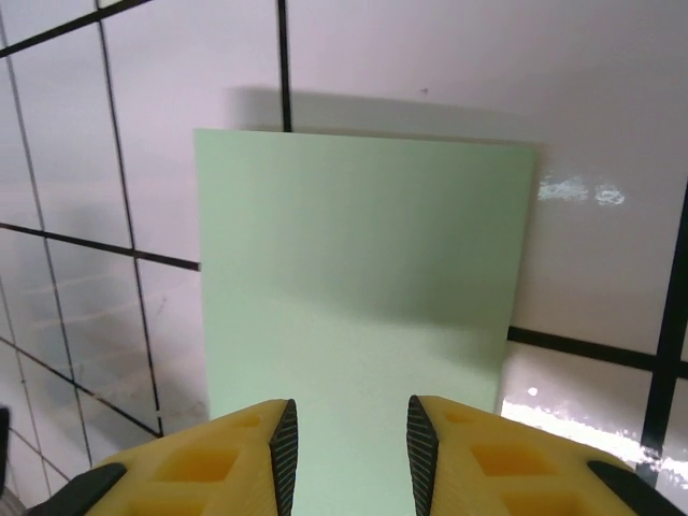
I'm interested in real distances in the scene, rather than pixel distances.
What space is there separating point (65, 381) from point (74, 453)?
6.5 centimetres

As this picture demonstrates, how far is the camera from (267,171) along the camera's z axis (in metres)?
0.136

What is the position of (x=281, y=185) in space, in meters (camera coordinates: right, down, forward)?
(-0.020, -0.024, 0.134)

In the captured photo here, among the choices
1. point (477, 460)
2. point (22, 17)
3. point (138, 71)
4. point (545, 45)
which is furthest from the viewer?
point (22, 17)

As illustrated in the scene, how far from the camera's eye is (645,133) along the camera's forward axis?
80 millimetres

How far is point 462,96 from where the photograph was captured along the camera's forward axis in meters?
0.097

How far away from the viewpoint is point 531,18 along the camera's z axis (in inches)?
3.39

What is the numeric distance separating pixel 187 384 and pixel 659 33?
0.660 feet

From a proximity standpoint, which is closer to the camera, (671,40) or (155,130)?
(671,40)

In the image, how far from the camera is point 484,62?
9.3 cm

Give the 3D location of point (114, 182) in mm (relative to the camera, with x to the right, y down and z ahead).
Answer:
(-105, -37, 193)

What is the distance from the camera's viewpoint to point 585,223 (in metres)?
0.089

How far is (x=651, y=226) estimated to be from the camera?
82 millimetres

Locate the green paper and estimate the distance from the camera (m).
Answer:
(354, 289), 0.128 m

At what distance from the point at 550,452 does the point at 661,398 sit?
42 millimetres

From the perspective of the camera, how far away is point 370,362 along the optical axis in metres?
0.130

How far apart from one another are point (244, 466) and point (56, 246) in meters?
0.243

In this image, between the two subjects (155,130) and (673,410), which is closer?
(673,410)
